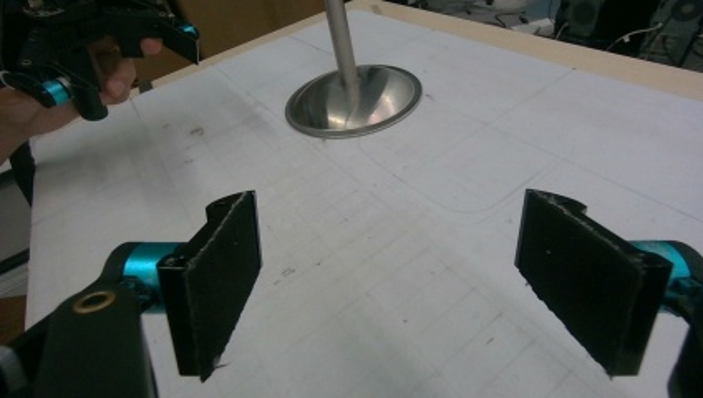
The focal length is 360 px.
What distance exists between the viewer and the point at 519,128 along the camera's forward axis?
11.77 inches

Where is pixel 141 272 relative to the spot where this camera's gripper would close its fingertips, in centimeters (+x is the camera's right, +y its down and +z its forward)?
(-5.2, 0.9, -3.9)

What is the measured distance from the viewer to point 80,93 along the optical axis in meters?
0.245

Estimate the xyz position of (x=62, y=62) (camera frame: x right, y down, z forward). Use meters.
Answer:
(-0.212, -0.100, 0.263)

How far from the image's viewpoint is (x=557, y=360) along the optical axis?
0.166 meters

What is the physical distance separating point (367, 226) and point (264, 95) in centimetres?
25.8

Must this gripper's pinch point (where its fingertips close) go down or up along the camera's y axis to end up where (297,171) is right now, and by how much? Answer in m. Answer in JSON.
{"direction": "up", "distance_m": 0.030}

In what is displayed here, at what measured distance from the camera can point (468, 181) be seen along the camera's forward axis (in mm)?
265

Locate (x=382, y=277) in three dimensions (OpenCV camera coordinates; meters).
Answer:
(0.019, 0.048, 0.218)

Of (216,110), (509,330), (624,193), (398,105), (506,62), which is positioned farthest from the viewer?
(216,110)

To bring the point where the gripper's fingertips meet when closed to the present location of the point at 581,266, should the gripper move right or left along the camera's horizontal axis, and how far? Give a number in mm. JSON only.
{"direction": "right", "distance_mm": 41}

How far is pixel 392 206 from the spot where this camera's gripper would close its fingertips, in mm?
149

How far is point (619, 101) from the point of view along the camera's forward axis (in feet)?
0.988

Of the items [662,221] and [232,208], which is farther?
[662,221]

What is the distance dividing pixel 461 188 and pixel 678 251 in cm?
18.9

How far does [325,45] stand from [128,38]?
27.6 cm

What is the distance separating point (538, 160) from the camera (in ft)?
0.878

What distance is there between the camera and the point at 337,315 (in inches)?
8.04

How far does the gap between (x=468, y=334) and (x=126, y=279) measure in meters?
0.161

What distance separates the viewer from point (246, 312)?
0.217 m

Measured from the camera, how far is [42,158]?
419 millimetres

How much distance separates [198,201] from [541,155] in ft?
0.911

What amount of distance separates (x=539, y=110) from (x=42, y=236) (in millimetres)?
445

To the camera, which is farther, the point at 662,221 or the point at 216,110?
the point at 216,110

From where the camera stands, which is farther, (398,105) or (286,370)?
(398,105)

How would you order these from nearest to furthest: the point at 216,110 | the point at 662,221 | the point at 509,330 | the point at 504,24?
the point at 509,330 < the point at 662,221 < the point at 216,110 < the point at 504,24

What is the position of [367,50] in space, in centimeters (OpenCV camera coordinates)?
(2.2, -19.6, 47.7)
